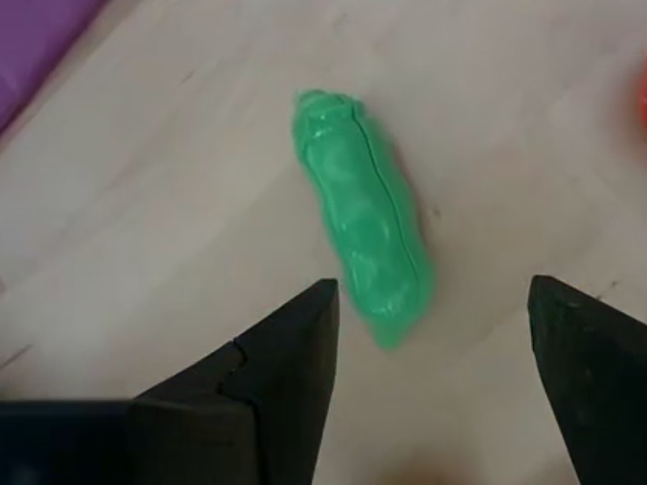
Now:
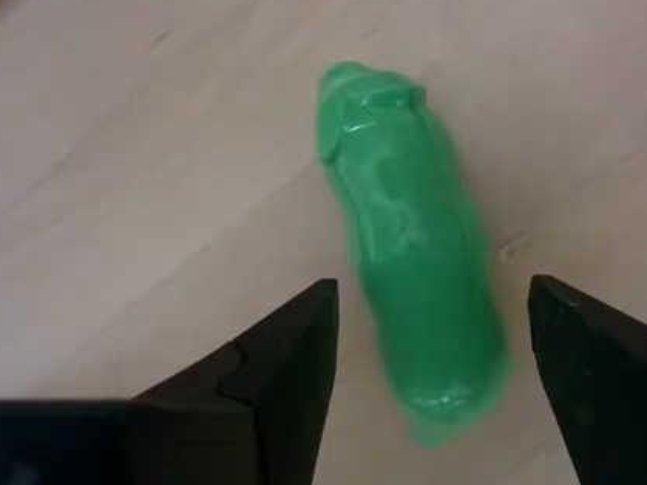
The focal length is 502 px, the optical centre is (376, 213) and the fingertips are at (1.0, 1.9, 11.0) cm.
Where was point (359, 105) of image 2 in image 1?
[318, 120]
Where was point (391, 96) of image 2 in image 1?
[339, 112]
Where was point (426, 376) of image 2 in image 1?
[375, 293]
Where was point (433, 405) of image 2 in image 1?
[382, 312]
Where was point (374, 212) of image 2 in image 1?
[335, 194]
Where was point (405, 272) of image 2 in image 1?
[359, 232]
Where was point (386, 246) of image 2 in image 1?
[345, 217]
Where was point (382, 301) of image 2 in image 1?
[345, 255]
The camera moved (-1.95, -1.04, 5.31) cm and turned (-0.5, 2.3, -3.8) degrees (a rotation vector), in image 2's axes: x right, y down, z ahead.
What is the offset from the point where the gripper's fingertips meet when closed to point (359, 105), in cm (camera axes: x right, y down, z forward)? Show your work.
Same point in image 1: (318, 120)
Lens distortion: small
Corrected for the turn = (318, 120) rotated by (0.5, -2.3, 3.8) degrees = (304, 111)
Shift in x = 304 - 359 = -55 px
Pixels from centre = 304 - 376 = -72 px
Depth = (focal length * move right - pixels from centre * move ahead) / shift = (502 * (-1.95) - (-72) * 5.31) / (-55) = (-978.9 - (-382.32)) / (-55) = -596.58 / (-55) = 10.8 cm
Right of the camera = (x - centre x) * depth / focal length = (359 - 376) * 10.8 / 502 = -0.4 cm
Down from the camera = (y - centre y) * depth / focal length = (105 - 213) * 10.8 / 502 = -2.3 cm
Offset = (right, down, depth) - fingertips = (-0.4, -2.3, 10.8) - (1.0, 1.9, 11.0) = (-1.4, -4.2, -0.2) cm
Between the fingers? no
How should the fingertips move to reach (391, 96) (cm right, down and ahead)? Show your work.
Same point in image 1: (339, 112)
Lens distortion: small
Corrected for the turn = (339, 112) rotated by (0.5, -2.3, 3.8) degrees = (326, 104)
Shift in x = 326 - 391 = -65 px
Pixels from centre = 326 - 376 = -50 px
Depth = (focal length * move right - pixels from centre * move ahead) / shift = (502 * (-1.95) - (-50) * 5.31) / (-65) = (-978.9 - (-265.5)) / (-65) = -713.4 / (-65) = 11.0 cm
Right of the camera = (x - centre x) * depth / focal length = (391 - 376) * 11.0 / 502 = 0.3 cm
Down from the camera = (y - centre y) * depth / focal length = (96 - 213) * 11.0 / 502 = -2.6 cm
Offset = (right, down, depth) - fingertips = (0.3, -2.6, 11.0) - (1.0, 1.9, 11.0) = (-0.7, -4.5, 0.0) cm
Between the fingers? no
